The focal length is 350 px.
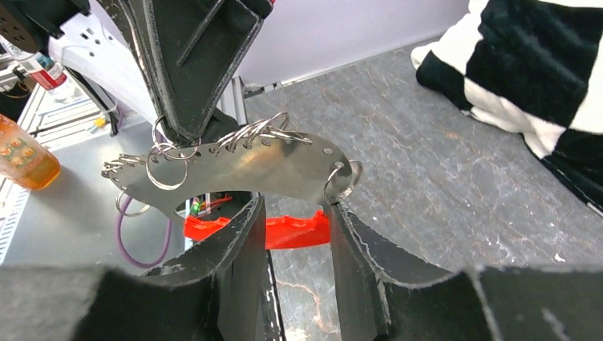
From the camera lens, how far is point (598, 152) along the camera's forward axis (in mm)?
437

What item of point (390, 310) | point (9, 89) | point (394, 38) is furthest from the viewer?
point (9, 89)

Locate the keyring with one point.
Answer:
(250,159)

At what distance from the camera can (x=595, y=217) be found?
443 mm

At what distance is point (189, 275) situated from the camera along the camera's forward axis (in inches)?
2.78

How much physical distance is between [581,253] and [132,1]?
1.726 feet

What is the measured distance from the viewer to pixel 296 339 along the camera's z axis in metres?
0.428

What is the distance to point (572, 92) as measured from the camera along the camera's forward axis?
1.391 ft

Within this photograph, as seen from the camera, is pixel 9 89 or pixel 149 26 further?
pixel 9 89

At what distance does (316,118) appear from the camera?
26.12 inches

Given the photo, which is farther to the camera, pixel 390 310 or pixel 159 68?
pixel 159 68

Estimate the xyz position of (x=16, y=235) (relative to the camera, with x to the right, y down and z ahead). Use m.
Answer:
(-0.522, 0.119, 0.630)

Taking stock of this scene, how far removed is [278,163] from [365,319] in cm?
9.5

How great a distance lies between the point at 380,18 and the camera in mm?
768

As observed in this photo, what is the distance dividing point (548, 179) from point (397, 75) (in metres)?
0.330

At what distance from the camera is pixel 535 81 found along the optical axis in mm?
447

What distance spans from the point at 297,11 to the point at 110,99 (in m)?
0.451

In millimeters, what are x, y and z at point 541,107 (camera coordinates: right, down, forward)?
(315, -83, 449)
